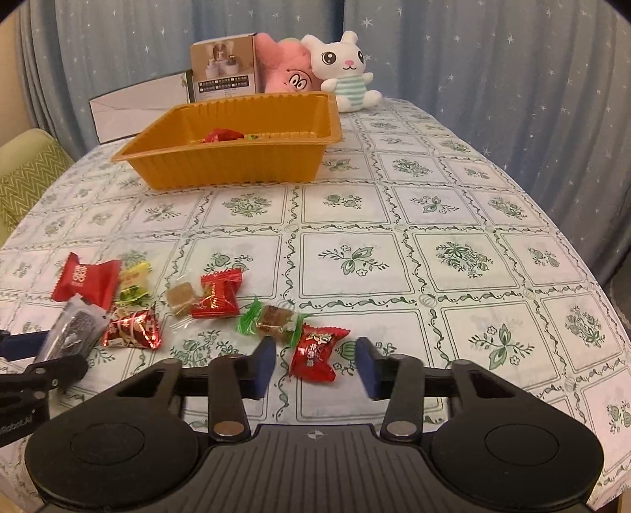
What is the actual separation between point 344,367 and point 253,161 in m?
0.228

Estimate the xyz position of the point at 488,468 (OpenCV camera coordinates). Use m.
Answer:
(0.033, 0.037, 0.039)

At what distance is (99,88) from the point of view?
792 mm

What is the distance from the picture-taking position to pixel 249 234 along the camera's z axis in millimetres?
258

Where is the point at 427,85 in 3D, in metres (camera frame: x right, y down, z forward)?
(0.319, -0.531, 0.667)

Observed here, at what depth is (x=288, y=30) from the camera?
1.913ft

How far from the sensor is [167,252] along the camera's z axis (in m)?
0.244

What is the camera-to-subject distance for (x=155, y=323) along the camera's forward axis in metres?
0.177

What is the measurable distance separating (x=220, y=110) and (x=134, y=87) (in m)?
0.274

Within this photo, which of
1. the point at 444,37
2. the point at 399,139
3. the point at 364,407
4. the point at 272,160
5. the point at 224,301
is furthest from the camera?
the point at 444,37

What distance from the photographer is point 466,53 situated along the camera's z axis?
55.6cm

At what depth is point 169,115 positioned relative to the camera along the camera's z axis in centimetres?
37.5

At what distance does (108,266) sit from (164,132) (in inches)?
10.26

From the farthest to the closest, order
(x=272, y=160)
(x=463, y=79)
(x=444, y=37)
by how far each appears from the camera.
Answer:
(x=463, y=79), (x=444, y=37), (x=272, y=160)

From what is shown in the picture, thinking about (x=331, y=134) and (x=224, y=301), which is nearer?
(x=224, y=301)

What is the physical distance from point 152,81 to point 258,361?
640mm

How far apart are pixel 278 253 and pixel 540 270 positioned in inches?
9.59

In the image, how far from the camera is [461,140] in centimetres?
42.6

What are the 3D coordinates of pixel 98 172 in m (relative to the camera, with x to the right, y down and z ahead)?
(-0.379, -0.177, 0.393)

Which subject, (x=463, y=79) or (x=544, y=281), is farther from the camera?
(x=463, y=79)

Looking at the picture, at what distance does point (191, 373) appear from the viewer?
0.084m

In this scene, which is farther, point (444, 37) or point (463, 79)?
point (463, 79)

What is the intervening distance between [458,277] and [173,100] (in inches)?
24.00
